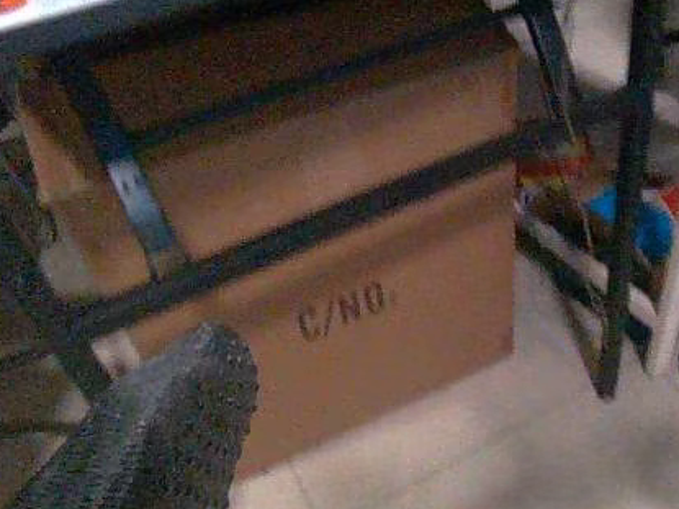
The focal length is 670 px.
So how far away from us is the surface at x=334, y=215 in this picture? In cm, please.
roughly 59.0 centimeters
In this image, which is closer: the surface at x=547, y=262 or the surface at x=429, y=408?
the surface at x=429, y=408
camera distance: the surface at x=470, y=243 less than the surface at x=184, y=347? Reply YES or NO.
NO
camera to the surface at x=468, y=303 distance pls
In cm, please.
roughly 91.4 centimeters
